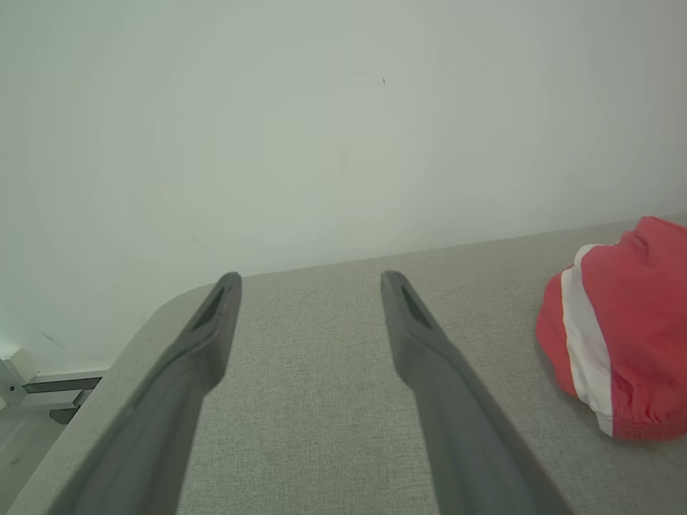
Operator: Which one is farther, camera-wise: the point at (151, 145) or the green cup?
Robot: No green cup in view, so I can't say.
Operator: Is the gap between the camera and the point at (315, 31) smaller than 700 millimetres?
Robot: Yep.
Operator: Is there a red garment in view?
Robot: Yep.
